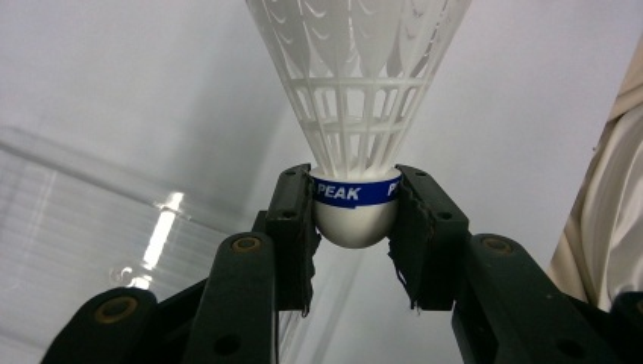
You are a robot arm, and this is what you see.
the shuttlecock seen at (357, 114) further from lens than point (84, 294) no
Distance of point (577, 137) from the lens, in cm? 25.2 centimetres
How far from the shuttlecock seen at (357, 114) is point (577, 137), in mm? 258 millimetres
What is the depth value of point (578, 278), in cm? 28.9 centimetres
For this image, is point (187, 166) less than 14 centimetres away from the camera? no
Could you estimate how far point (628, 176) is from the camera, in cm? 28.4 centimetres
